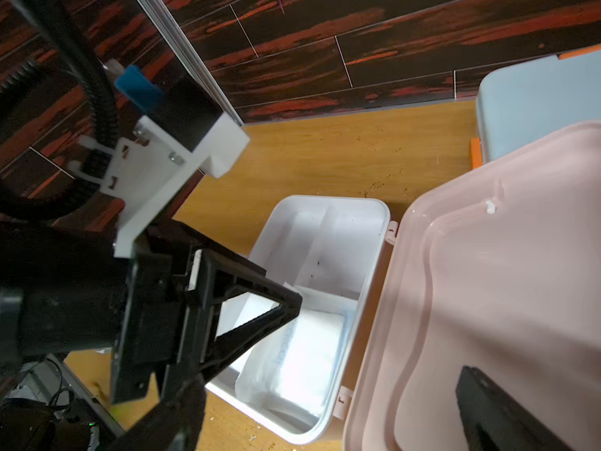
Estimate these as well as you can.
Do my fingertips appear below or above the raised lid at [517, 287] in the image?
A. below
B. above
A.
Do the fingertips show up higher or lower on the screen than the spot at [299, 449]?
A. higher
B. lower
A.
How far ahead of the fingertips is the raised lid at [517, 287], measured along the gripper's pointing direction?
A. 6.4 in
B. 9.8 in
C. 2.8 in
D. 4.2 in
C.
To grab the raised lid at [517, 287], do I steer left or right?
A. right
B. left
A.
